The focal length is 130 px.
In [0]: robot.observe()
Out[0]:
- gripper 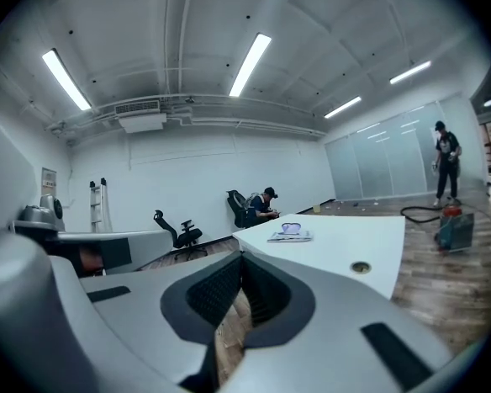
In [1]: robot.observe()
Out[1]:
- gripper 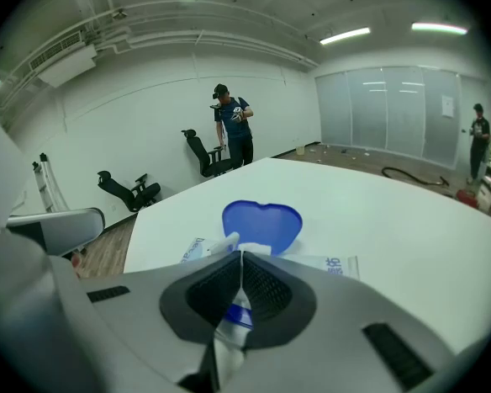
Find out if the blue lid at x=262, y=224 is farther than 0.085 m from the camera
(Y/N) Y
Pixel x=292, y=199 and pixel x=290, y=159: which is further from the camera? pixel x=290, y=159
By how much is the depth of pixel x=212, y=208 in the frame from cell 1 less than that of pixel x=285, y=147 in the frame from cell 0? 3.38 m
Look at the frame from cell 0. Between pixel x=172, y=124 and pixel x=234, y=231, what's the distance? 2.91 m
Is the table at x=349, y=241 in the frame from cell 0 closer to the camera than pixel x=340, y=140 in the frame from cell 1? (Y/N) Y
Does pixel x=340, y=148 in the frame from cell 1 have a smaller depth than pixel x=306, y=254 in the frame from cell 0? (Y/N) N
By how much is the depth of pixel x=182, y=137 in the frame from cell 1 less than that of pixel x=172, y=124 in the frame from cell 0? 0.61 m
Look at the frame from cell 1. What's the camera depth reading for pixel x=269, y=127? 2.70 m
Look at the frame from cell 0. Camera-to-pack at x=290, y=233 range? 0.57 m
